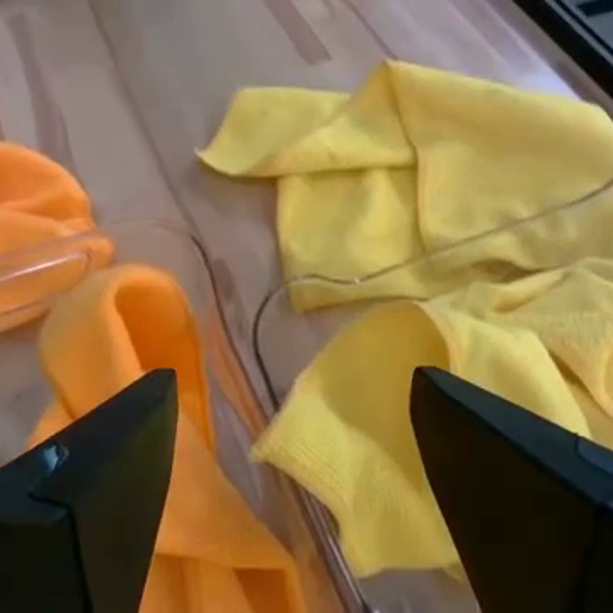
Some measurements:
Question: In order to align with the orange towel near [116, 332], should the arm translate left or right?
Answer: From what I can see, left.

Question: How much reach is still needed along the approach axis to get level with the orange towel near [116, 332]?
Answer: 114 mm ahead.

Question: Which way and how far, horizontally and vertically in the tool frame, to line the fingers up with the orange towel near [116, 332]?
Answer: It's 68 mm to the left and 36 mm down.

